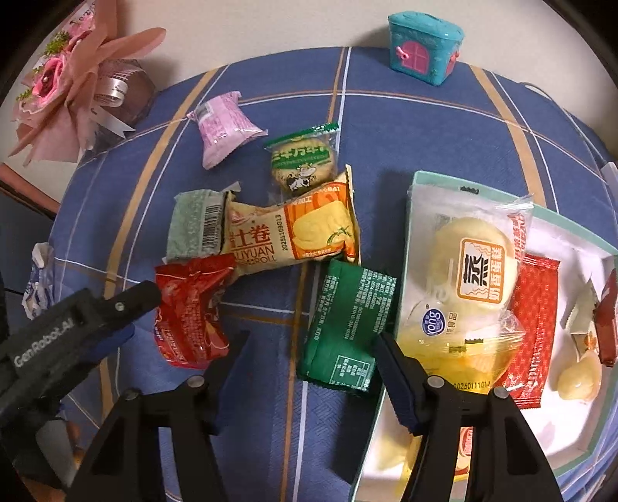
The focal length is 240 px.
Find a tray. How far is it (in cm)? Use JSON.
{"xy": [411, 185], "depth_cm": 13.4}
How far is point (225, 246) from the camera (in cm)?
15.8
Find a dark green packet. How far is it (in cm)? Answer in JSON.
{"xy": [348, 324], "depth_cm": 12.6}
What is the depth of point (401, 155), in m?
0.172
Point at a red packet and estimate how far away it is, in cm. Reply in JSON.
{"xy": [189, 309], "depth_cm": 13.0}
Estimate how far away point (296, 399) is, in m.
0.145
